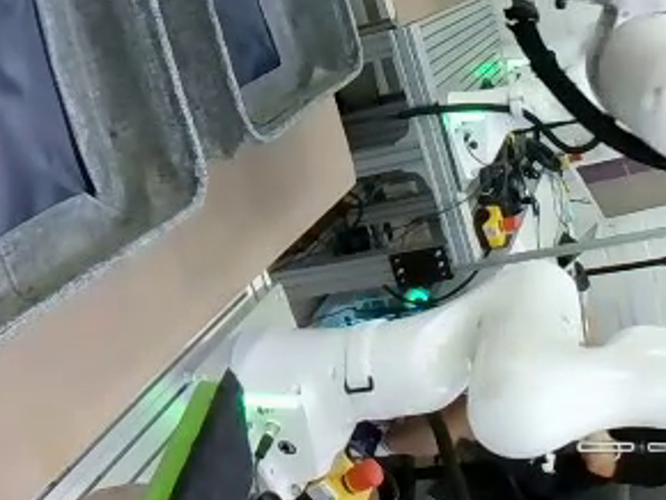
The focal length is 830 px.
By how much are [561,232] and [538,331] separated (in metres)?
1.789

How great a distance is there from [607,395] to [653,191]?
1957 millimetres

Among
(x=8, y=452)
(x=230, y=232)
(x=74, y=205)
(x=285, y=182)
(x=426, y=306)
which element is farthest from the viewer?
(x=426, y=306)

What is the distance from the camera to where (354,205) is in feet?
7.000

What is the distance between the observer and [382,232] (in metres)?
2.106

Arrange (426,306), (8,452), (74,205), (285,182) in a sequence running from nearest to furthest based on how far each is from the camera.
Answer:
(8,452) → (74,205) → (285,182) → (426,306)

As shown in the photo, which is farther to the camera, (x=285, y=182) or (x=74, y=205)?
(x=285, y=182)

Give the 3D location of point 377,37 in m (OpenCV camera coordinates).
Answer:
(0.097, -0.484, 1.862)

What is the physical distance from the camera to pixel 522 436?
2.583 ft

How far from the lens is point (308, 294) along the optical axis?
2194mm

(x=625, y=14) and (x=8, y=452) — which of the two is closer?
(x=8, y=452)

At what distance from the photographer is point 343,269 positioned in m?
2.108

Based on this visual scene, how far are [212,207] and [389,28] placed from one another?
1.215 metres

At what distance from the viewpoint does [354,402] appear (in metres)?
0.918

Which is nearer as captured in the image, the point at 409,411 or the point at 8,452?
the point at 8,452

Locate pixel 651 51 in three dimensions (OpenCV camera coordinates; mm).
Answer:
(224, -140, 550)

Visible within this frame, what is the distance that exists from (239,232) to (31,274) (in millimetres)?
283

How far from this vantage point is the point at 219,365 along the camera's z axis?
0.955 m

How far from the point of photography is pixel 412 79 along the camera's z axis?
1.898 m

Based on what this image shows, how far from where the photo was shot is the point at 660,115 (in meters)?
0.543

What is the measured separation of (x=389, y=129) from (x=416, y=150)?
0.086 m

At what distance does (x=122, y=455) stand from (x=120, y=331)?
9.57 inches

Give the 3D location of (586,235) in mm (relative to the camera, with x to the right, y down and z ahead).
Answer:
(859, -46, 2747)
